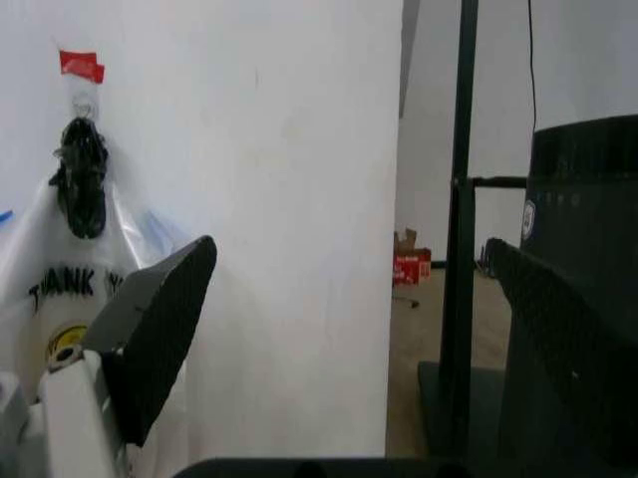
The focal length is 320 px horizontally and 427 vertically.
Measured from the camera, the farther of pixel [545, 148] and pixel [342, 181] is pixel [342, 181].
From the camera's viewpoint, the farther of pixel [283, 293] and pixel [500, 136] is pixel [500, 136].
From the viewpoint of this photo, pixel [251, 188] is 545 millimeters away.
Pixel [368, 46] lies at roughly 554 millimeters from the camera.
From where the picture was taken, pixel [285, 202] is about 556 millimeters away.
